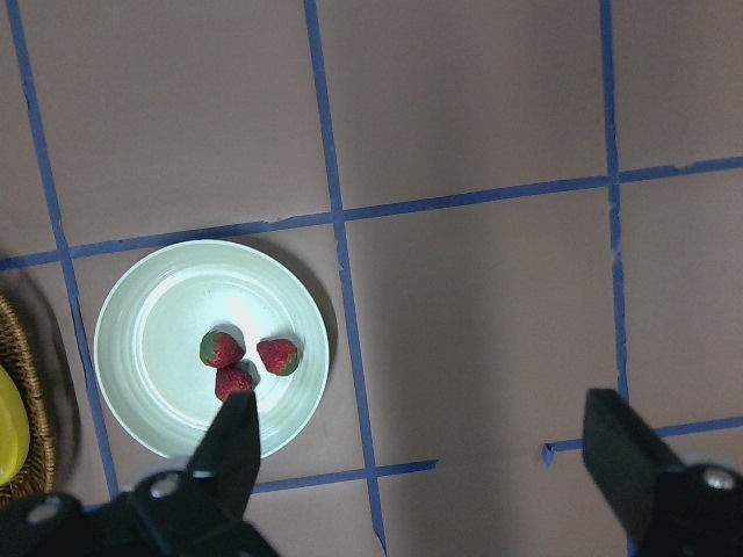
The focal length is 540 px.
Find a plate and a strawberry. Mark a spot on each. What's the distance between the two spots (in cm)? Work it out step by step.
Plate: pixel (194, 287), depth ≈ 46.5 cm
Strawberry: pixel (280, 354), depth ≈ 45.3 cm
Offset in the image plane ≈ 9.4 cm
Depth offset = 46.5 − 45.3 = 1.2 cm
Distance = √(offset in the image plane² + depth offset²) = √(9.4² + 1.2²) = 9.5 cm
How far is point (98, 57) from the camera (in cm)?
44.3
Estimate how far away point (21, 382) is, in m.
0.468
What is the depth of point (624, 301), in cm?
48.3
